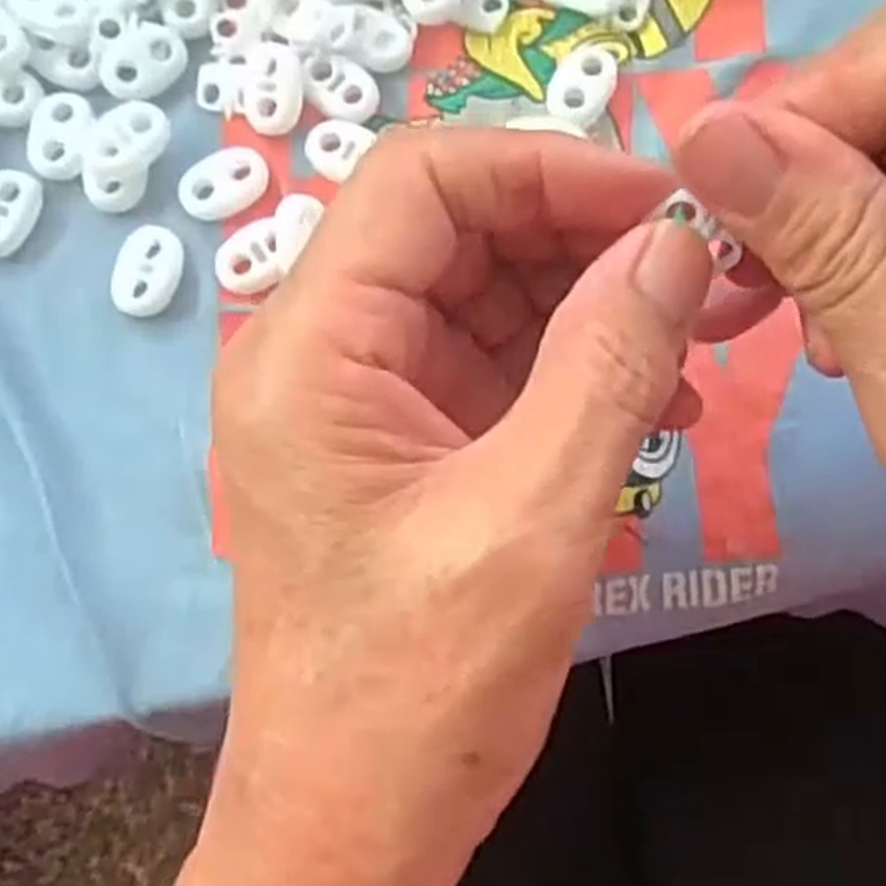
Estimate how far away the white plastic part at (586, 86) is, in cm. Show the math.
Edge pixels: (598, 46), (566, 122)
Real span ≈ 2.1 cm
Apparent span = √((598 − 566)² + (122 − 46)²) = 82 px
Focal length ≈ 1060 px
Depth = focal length × real span / apparent span = 1060 × 2.1 / 82 = 27.1 cm
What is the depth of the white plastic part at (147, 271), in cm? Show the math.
Edge pixels: (147, 225), (147, 318)
Real span ≈ 2.3 cm
Apparent span = 318 − 225 = 93 px
Depth = focal length × real span / apparent span = 1060 × 2.3 / 93 = 26.2 cm
